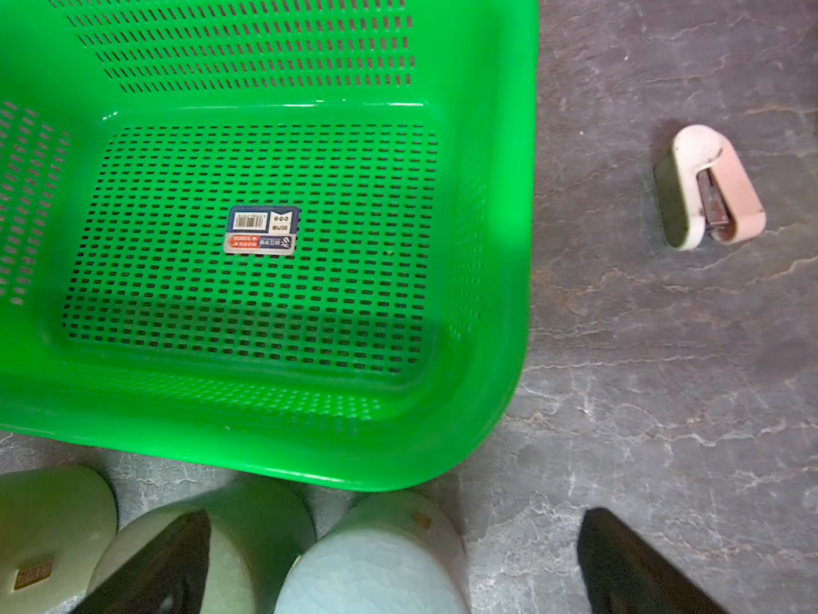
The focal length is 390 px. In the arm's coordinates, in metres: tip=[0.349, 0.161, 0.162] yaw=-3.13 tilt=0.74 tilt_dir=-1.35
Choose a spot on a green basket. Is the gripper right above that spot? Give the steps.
Green basket: at (199, 405)
Where the gripper would land: (433, 470)
Error right in the picture ≈ -0.110 m
Error up in the picture ≈ 0.031 m
Picture right, in the arm's axes = (cos(yaw), sin(yaw)) = (cos(-3.13), sin(-3.13)) = (-1.000, -0.012)
Picture up, in the arm's axes = (-sin(yaw), cos(yaw)) = (0.012, -1.000)
Move = error right × picture right + error up × picture up = -0.110 × (-1.000, -0.012) + 0.031 × (0.012, -1.000) = (0.110, -0.030) m
Goal = tip + move = (0.349, 0.161) + (0.110, -0.030) = (0.459, 0.131) m
Distance to move = √(0.110² + (-0.030)²) = 0.114 m
Lined up (within 0.02 m)? 0.114 ≥ 0.02, so no
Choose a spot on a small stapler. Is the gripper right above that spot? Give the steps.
Small stapler: at (708, 185)
Where the gripper would land: (433, 470)
Error right in the picture ≈ 0.164 m
Error up in the picture ≈ 0.152 m
Picture right, in the arm's axes = (cos(yaw), sin(yaw)) = (cos(-3.13), sin(-3.13)) = (-1.000, -0.012)
Picture up, in the arm's axes = (-sin(yaw), cos(yaw)) = (0.012, -1.000)
Move = error right × picture right + error up × picture up = 0.164 × (-1.000, -0.012) + 0.152 × (0.012, -1.000) = (-0.162, -0.154) m
Goal = tip + move = (0.349, 0.161) + (-0.162, -0.154) = (0.187, 0.007) m
Distance to move = √((-0.162)² + (-0.154)²) = 0.224 m
Lined up (within 0.02 m)? 0.224 ≥ 0.02, so no
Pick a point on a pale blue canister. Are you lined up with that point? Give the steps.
Pale blue canister: at (375, 580)
Where the gripper would land: (433, 470)
Error right in the picture ≈ -0.016 m
Error up in the picture ≈ -0.029 m
Picture right, in the arm's axes = (cos(yaw), sin(yaw)) = (cos(-3.13), sin(-3.13)) = (-1.000, -0.012)
Picture up, in the arm's axes = (-sin(yaw), cos(yaw)) = (0.012, -1.000)
Move = error right × picture right + error up × picture up = -0.016 × (-1.000, -0.012) + (-0.029) × (0.012, -1.000) = (0.016, 0.029) m
Goal = tip + move = (0.349, 0.161) + (0.016, 0.029) = (0.365, 0.190) m
Distance to move = √(0.016² + 0.029²) = 0.033 m
Lined up (within 0.02 m)? 0.033 ≥ 0.02, so no
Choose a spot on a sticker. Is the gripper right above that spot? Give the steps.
Sticker: at (263, 228)
Where the gripper would land: (433, 470)
Error right in the picture ≈ -0.121 m
Error up in the picture ≈ 0.153 m
Picture right, in the arm's axes = (cos(yaw), sin(yaw)) = (cos(-3.13), sin(-3.13)) = (-1.000, -0.012)
Picture up, in the arm's axes = (-sin(yaw), cos(yaw)) = (0.012, -1.000)
Move = error right × picture right + error up × picture up = -0.121 × (-1.000, -0.012) + 0.153 × (0.012, -1.000) = (0.123, -0.152) m
Goal = tip + move = (0.349, 0.161) + (0.123, -0.152) = (0.472, 0.009) m
Distance to move = √(0.123² + (-0.152)²) = 0.196 m
Lined up (within 0.02 m)? 0.196 ≥ 0.02, so no
